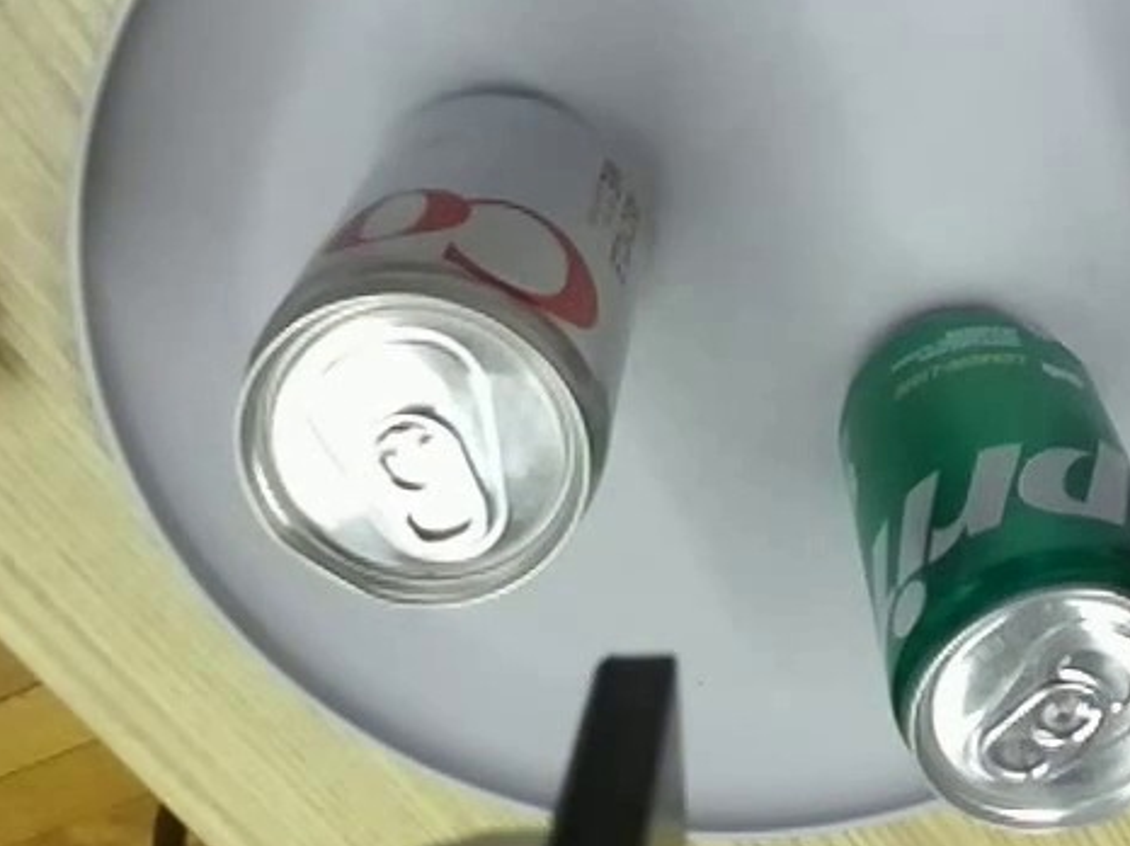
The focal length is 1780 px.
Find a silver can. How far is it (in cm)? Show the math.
Location: (437, 362)
Endpoints: (318, 255), (604, 446)
Size in pixels = √((604 − 318)² + (446 − 255)²) = 344 px
True size ≈ 5.2 cm
Depth = focal length × true size ÷ size in pixels = 1780 × 5.2 ÷ 344 = 26.9 cm
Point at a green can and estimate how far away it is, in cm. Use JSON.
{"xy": [1041, 629], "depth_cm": 29.0}
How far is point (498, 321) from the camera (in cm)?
26.5
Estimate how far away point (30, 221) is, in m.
0.362
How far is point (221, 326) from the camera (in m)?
0.369
